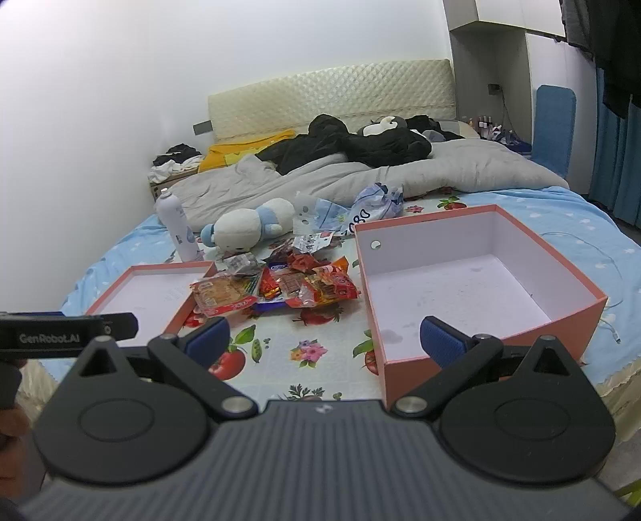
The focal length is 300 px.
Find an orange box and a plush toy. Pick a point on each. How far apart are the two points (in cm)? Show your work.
Orange box: at (475, 268), depth ≈ 54.7 cm
Plush toy: at (239, 229), depth ≈ 71.6 cm
Gap in the image plane ≈ 52.4 cm
Depth gap = 71.6 − 54.7 = 16.9 cm
Straight-line distance = √(gap in the image plane² + depth gap²) = √(52.4² + 16.9²) = 55.1 cm
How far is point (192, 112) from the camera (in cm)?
204.6
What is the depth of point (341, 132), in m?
1.23
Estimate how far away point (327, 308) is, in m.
0.53
